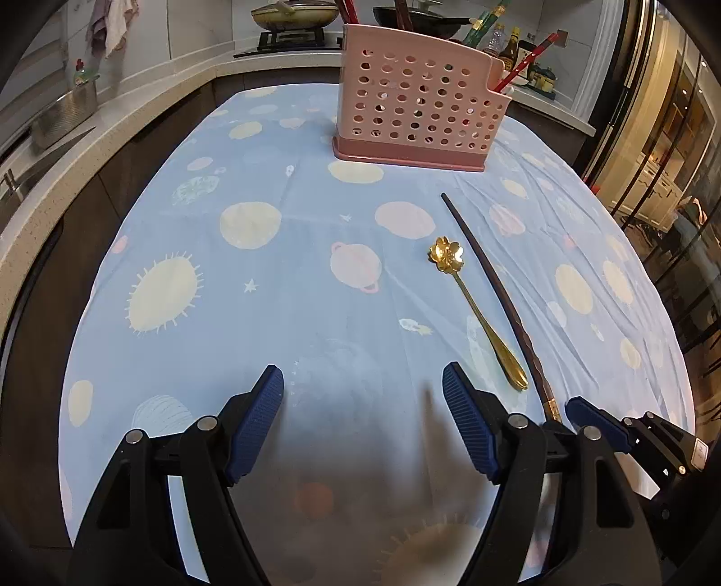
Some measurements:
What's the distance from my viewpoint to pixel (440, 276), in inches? Around 7.4 inches.
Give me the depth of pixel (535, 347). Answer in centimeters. Around 16.3 centimeters.
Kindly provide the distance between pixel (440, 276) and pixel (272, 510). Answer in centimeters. Around 17.7 centimeters.
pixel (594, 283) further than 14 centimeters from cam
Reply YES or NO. YES.
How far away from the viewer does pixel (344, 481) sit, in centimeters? Around 11.1 centimeters.
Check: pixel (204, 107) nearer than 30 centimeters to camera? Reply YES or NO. NO.
